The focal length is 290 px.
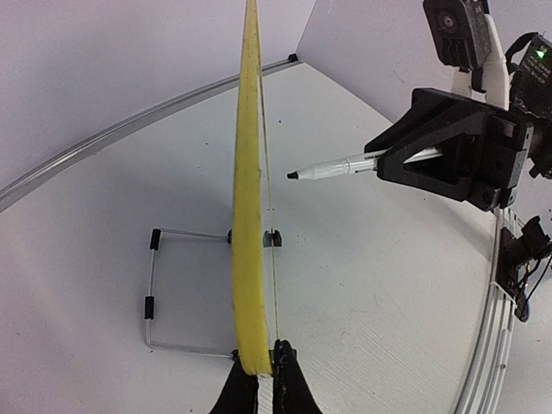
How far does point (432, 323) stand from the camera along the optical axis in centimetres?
40.0

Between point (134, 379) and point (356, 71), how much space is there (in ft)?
2.781

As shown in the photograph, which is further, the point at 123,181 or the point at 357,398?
the point at 123,181

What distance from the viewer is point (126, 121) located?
0.486 metres

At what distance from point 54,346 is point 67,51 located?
386mm

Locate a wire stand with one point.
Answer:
[151,285]

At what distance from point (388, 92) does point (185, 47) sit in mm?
541

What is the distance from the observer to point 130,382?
0.255 m

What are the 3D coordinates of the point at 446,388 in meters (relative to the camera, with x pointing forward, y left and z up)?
(0.335, -0.277, -0.292)

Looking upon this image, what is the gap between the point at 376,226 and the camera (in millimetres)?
488

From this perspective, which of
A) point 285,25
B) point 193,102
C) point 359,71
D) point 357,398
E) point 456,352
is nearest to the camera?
point 357,398

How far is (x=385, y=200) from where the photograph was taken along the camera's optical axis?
533 mm

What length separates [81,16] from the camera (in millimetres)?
291

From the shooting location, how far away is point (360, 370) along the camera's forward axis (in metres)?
0.332

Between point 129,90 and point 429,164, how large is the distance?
488 mm

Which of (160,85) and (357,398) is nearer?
(357,398)

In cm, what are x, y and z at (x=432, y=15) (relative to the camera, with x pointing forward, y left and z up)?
(14.1, -10.4, 11.8)

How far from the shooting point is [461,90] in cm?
17.9
